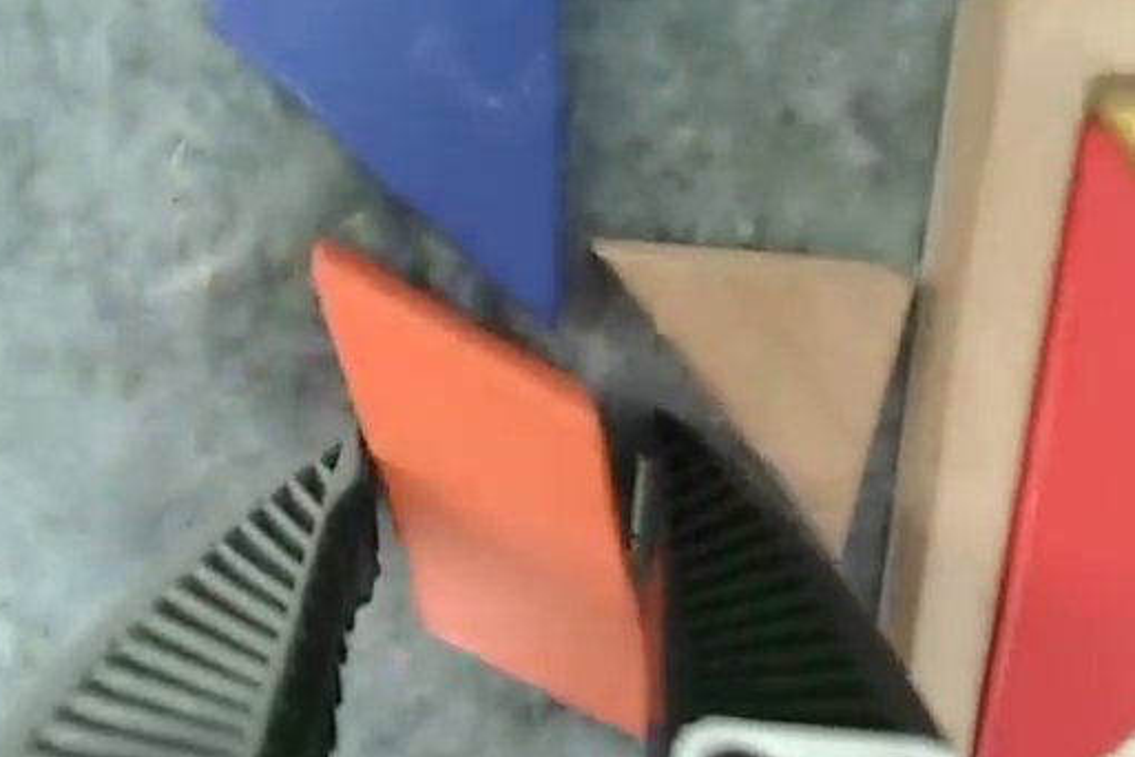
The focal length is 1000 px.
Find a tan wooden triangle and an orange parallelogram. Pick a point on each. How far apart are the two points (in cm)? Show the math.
Tan wooden triangle: at (768, 346), depth: about 11.2 cm
Orange parallelogram: at (492, 501), depth: about 10.6 cm
Gap in the image plane: about 3.5 cm
Depth gap = 11.2 - 10.6 = 0.6 cm
Distance = sqrt(gap in the image plane^2 + depth gap^2) = sqrt(3.5^2 + 0.6^2) = 3.6 cm
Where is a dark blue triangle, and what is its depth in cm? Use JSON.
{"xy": [439, 49], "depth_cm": 9.7}
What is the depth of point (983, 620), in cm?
12.2
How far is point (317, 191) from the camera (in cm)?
10.7
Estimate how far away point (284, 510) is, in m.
0.105
